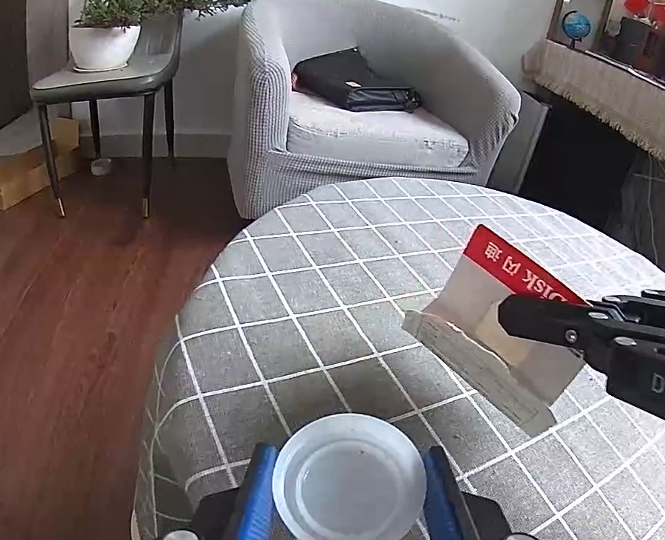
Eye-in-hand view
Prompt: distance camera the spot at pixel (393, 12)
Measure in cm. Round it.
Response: I'd say 135 centimetres.

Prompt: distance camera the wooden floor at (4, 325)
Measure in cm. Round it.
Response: I'd say 88 centimetres.

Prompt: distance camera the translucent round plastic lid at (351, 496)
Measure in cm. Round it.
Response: I'd say 11 centimetres.

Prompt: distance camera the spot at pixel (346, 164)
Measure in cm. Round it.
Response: I'd say 109 centimetres.

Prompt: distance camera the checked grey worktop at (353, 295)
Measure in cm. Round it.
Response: I'd say 28 centimetres.

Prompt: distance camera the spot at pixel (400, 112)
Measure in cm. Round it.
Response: I'd say 123 centimetres.

